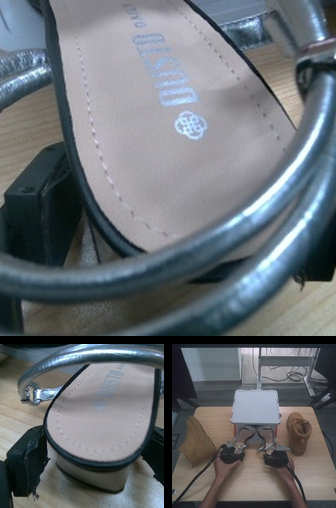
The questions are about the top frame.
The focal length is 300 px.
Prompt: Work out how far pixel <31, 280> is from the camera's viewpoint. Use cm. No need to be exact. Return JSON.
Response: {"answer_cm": 5}

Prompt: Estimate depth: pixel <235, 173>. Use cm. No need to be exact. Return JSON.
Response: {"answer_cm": 6}

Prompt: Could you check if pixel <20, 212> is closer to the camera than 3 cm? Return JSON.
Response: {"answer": false}

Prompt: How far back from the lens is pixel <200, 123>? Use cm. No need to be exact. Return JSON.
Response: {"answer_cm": 7}

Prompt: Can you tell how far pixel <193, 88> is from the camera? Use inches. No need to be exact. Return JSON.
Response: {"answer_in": 3}

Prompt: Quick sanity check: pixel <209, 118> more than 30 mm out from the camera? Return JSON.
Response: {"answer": true}

